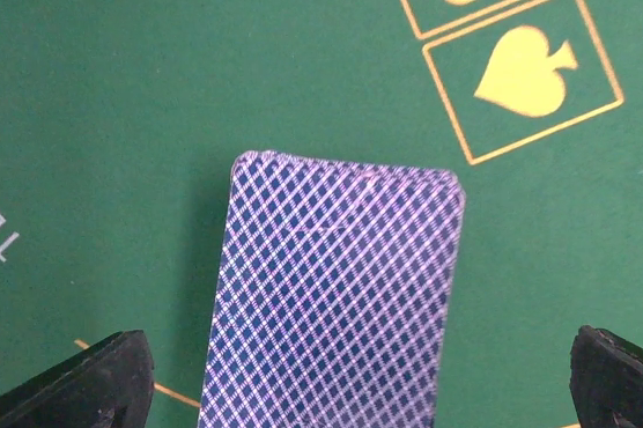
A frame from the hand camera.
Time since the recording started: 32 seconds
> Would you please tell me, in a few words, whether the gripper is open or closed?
It is open.
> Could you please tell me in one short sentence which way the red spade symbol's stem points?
The spade symbol is actually yellow, and its stem points towards the upper right.
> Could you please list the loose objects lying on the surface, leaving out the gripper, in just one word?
Cards
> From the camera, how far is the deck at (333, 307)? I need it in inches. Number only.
4.7
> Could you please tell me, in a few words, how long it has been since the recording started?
32 seconds
